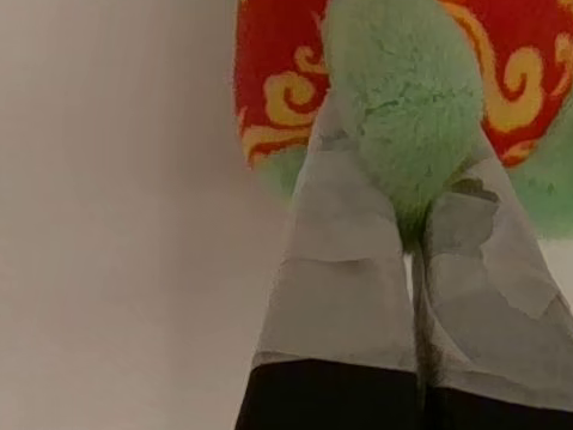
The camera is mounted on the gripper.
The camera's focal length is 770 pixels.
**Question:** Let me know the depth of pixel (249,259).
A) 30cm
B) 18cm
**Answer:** B

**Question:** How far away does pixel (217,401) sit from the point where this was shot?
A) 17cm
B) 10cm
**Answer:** A

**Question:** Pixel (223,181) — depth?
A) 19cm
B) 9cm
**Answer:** A

